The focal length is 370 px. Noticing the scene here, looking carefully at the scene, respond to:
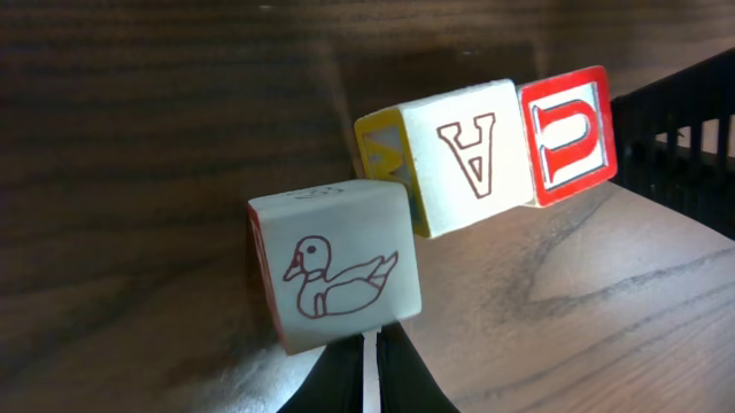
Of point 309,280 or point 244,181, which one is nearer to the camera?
point 309,280

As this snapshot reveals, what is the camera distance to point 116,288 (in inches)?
3.34

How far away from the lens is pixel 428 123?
0.257ft

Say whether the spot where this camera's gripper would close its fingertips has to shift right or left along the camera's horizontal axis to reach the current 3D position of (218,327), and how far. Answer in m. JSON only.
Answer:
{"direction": "left", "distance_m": 0.038}

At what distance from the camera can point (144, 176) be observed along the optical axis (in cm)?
8.5

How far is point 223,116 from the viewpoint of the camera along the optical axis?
0.296 feet

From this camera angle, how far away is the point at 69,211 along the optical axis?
80 mm

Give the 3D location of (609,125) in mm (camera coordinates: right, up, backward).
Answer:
(62, 21, -97)

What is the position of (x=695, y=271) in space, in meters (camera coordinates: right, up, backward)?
(0.152, -0.030, -0.173)

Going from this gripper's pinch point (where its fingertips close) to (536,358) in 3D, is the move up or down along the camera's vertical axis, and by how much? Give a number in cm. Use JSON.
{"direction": "down", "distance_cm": 2.3}

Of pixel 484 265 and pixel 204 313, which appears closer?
pixel 204 313

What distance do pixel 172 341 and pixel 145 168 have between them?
4.2cm

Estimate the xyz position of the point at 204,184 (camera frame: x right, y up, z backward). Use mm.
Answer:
(-40, 6, -90)

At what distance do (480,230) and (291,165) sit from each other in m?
0.065

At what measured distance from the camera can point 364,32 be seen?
102mm

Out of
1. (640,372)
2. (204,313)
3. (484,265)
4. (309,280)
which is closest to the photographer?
(309,280)

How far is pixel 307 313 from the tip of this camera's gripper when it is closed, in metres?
0.028

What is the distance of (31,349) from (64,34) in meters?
0.068

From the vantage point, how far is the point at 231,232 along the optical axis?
0.306ft

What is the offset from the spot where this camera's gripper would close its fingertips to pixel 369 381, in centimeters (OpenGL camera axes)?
(0.0, -1.9, -1.7)

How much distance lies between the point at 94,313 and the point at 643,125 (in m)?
0.140

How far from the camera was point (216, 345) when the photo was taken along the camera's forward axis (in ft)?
0.310

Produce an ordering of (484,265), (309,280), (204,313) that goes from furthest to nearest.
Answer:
(484,265), (204,313), (309,280)

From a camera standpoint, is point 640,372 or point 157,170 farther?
point 640,372

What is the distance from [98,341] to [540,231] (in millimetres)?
134

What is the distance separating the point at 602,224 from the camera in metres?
0.146
